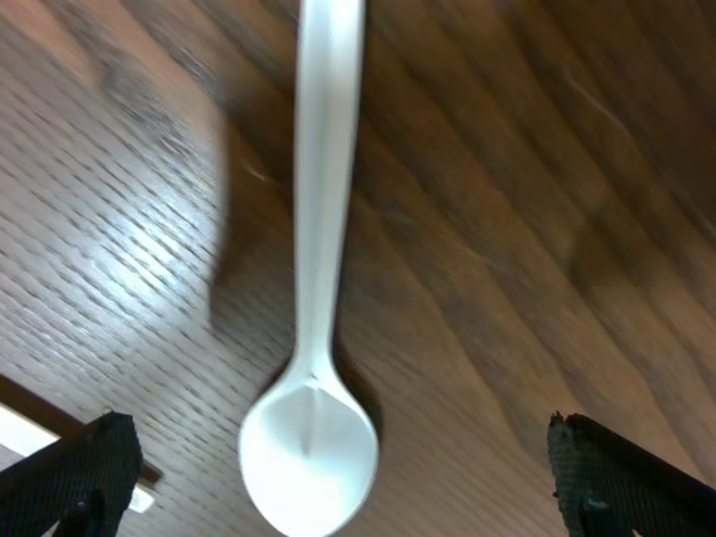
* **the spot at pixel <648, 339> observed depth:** 12.9 centimeters.
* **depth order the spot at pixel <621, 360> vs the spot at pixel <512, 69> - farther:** The spot at pixel <621, 360>.
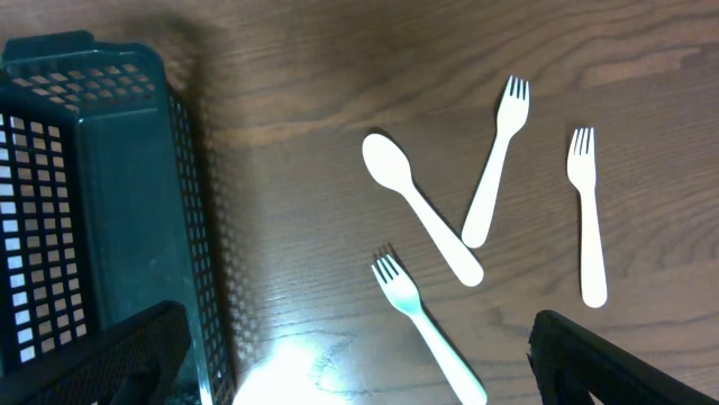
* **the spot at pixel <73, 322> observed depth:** 27.7 centimeters.
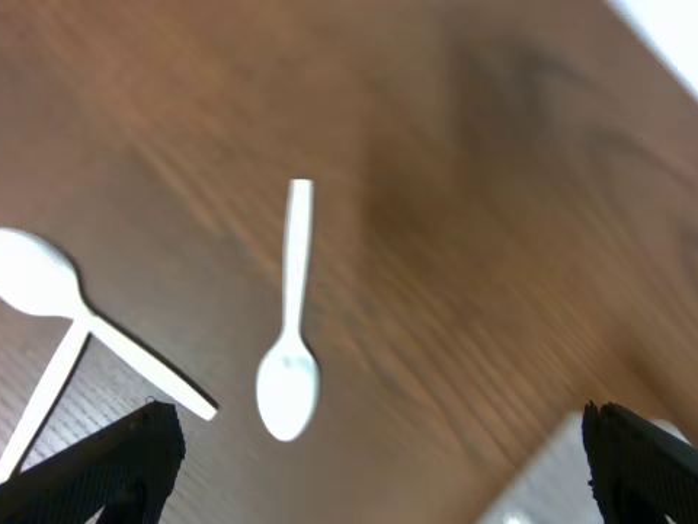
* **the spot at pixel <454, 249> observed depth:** 33.5 centimeters.
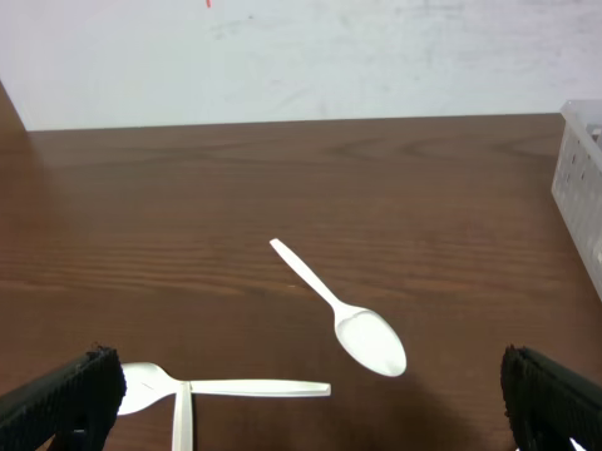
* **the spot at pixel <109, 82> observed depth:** 59.2 centimeters.
